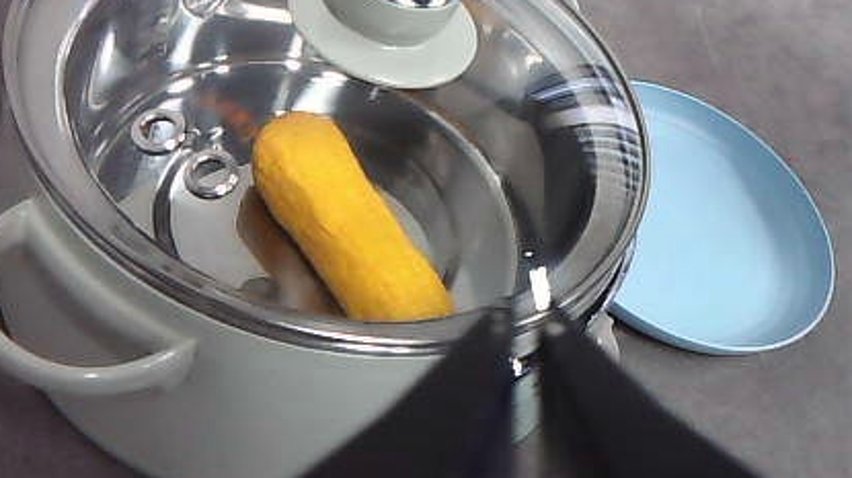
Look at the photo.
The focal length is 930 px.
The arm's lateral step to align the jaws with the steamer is 11.1 cm to the left.
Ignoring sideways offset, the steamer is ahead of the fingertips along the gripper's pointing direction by 24.7 cm.
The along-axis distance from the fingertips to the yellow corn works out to 22.2 cm.
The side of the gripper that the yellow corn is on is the left.
